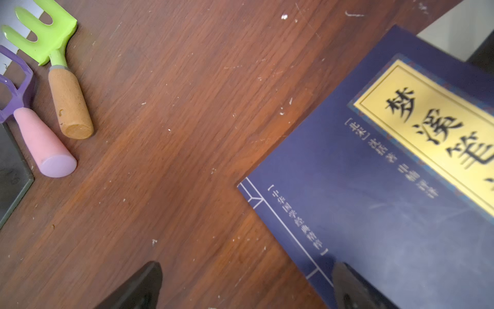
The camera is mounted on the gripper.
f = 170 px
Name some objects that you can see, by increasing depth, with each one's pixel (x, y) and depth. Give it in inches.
1. dark blue book: [390, 179], 3.9 in
2. green toy garden fork: [75, 121], 6.3 in

